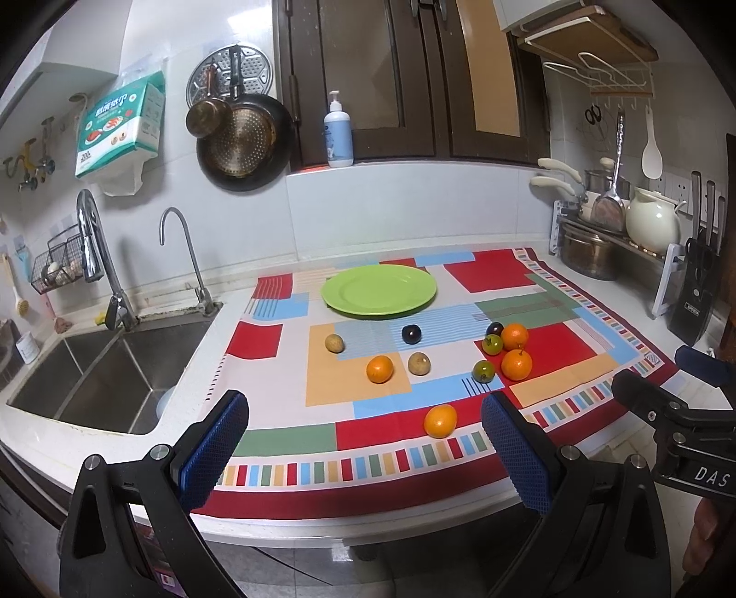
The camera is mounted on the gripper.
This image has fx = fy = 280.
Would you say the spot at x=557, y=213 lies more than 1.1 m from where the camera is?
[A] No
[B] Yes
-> [A] No
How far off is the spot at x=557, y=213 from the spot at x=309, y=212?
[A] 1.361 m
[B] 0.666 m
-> [B] 0.666 m
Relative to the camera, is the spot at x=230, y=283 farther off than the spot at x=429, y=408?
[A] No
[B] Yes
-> [B] Yes
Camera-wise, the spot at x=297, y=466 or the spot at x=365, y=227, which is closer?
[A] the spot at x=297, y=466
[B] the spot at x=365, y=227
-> [A] the spot at x=297, y=466
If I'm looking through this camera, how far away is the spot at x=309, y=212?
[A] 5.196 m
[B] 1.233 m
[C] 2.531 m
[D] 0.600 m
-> [D] 0.600 m
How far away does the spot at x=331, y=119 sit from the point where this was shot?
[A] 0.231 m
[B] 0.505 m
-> [B] 0.505 m
